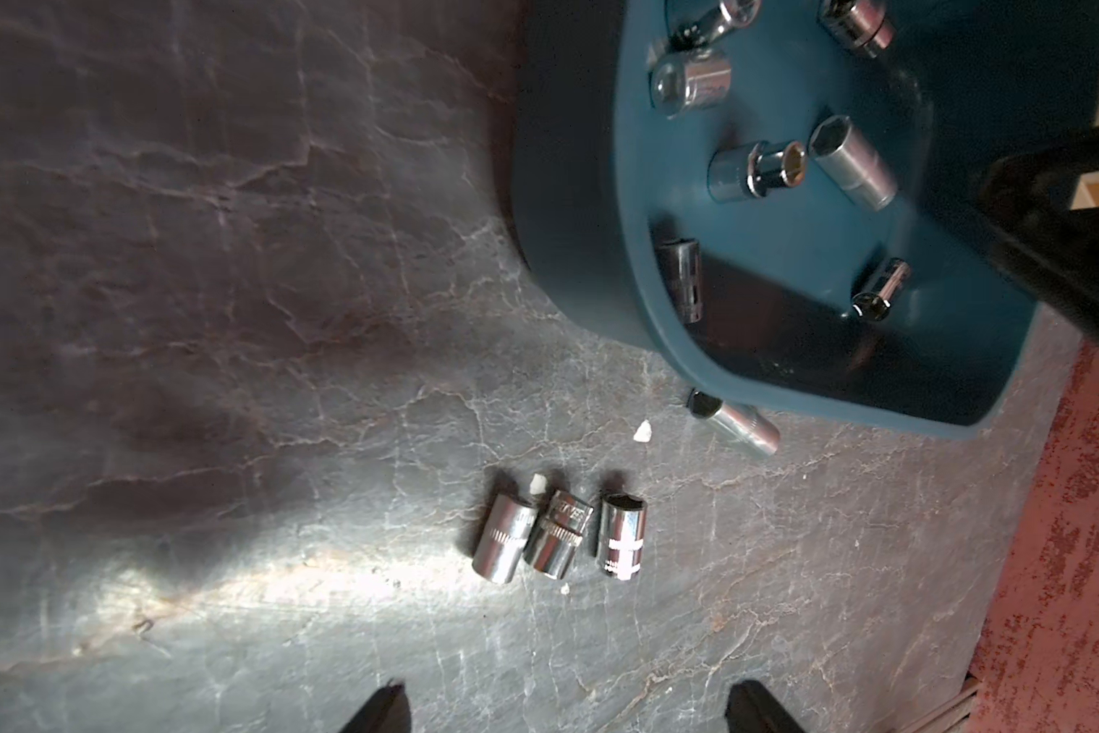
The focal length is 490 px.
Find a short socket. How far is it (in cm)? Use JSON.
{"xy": [513, 514], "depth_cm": 14.9}
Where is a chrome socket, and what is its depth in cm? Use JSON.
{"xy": [749, 170], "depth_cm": 16.1}
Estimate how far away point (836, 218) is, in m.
0.223
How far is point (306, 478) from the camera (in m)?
0.125
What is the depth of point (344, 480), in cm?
13.1
